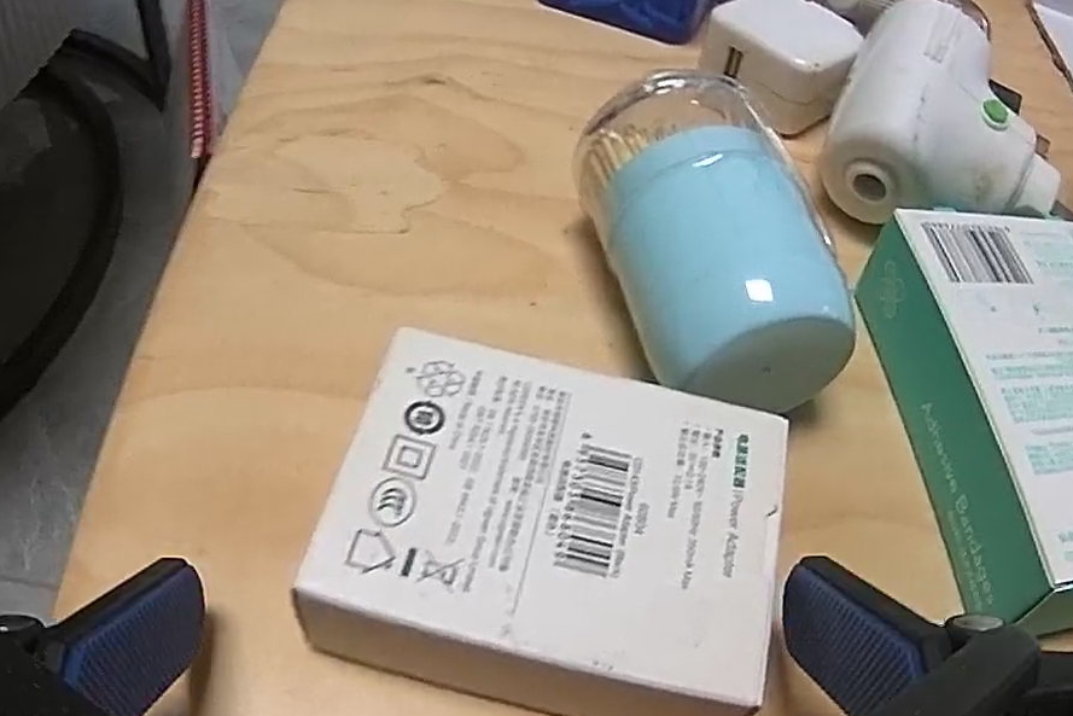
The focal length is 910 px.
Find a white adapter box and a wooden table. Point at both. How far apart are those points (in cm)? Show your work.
White adapter box: at (549, 527), depth ~ 14.5 cm
Wooden table: at (320, 164), depth ~ 23.5 cm
Gap in the image plane ~ 9.7 cm
Depth gap = 23.5 - 14.5 = 9.0 cm
Distance = sqrt(gap in the image plane**2 + depth gap**2) = sqrt(9.7**2 + 9.0**2) = 13.2 cm
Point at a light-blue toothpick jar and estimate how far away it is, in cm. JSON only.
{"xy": [712, 249], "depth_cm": 16.8}
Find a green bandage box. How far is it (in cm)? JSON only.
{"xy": [1044, 394], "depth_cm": 16.4}
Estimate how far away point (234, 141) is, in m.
0.24
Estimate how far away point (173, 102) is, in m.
0.82
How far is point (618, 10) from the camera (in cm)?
28.6
